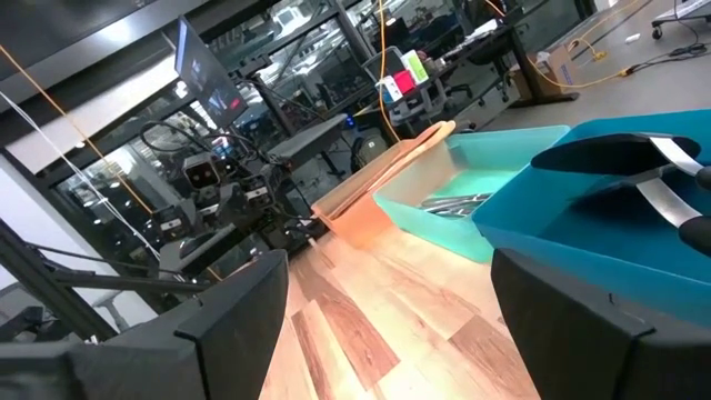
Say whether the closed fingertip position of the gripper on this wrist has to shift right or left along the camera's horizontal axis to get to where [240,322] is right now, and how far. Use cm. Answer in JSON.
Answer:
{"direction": "left", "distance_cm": 3.5}

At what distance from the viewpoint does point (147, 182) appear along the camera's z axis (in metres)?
3.632

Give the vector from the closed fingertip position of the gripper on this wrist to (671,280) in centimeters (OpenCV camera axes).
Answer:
(15.8, 2.5, 8.5)

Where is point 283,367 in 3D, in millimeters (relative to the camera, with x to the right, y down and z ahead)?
(-95, 203, 435)

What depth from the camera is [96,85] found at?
3409 mm

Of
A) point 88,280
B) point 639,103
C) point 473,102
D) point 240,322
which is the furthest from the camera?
point 473,102

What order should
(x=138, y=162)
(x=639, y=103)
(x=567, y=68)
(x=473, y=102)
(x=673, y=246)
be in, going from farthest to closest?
1. (x=473, y=102)
2. (x=138, y=162)
3. (x=567, y=68)
4. (x=639, y=103)
5. (x=673, y=246)

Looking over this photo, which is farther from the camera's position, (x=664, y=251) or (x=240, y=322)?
(x=664, y=251)

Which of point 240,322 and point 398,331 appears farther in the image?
point 398,331

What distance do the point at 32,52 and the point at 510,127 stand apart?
13.868ft

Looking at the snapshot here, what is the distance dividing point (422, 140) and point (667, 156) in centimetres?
43.5

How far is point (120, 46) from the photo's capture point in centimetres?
331.8

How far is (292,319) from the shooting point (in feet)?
1.721

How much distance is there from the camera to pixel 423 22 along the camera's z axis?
4.273 metres

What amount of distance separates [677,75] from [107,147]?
4704 millimetres

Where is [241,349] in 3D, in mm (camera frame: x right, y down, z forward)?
(-24, 30, 73)

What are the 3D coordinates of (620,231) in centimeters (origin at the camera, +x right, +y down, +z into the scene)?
(23.9, 2.9, 33.0)

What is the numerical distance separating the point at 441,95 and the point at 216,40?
7.479ft

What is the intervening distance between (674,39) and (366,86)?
2602 mm

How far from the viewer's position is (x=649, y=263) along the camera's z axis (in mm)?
287

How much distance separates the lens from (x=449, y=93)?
4.041 meters

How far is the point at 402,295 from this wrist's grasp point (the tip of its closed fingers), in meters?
0.338

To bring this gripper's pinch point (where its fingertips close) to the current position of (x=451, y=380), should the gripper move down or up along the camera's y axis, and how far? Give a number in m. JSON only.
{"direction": "down", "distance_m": 0.130}

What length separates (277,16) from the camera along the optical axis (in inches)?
144.41

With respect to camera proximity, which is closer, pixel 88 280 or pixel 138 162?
pixel 88 280

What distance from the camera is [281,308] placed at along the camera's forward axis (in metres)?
0.097

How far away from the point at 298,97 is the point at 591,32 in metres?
3.311
